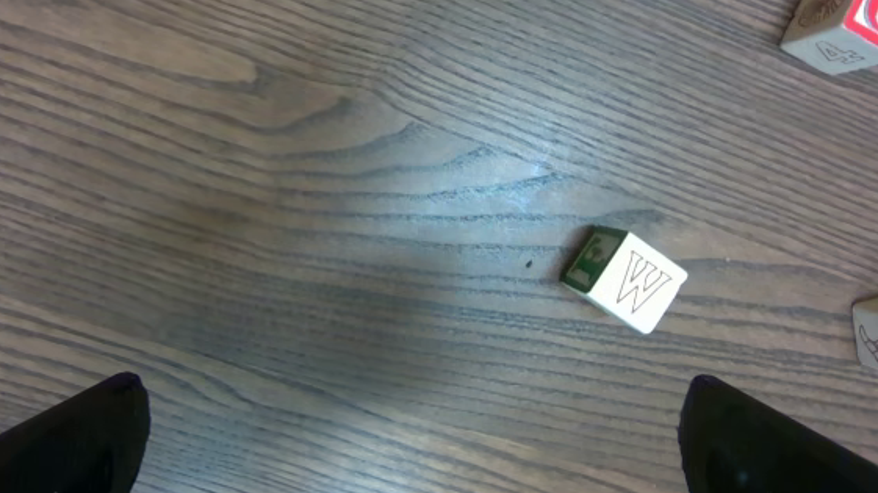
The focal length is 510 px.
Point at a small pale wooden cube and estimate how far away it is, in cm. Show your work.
Location: (626, 277)
Endpoints: (604, 309), (646, 244)
Apparent size = √((646 - 604)² + (309 - 244)²) = 77 px
Real size ≈ 3.0 cm
Depth = focal length · real size / apparent size = 510 · 3.0 / 77 = 19.9 cm
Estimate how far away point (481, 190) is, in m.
0.219
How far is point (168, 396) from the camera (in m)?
0.211
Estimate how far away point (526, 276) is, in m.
0.223
